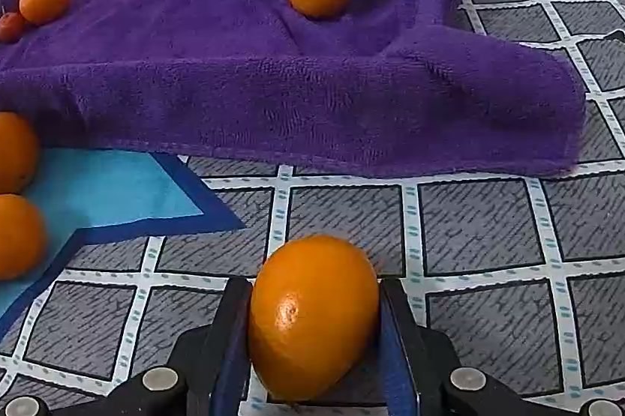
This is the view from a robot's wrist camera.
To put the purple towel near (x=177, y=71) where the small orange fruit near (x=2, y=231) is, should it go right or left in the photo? Left.
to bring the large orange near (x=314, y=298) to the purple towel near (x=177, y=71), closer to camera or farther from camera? Farther.
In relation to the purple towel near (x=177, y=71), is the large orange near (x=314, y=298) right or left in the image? Right.
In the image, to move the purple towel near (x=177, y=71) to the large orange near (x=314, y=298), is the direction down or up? Down.
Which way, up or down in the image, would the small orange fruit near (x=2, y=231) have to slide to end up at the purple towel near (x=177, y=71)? Up.
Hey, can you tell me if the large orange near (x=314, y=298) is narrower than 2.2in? Yes.
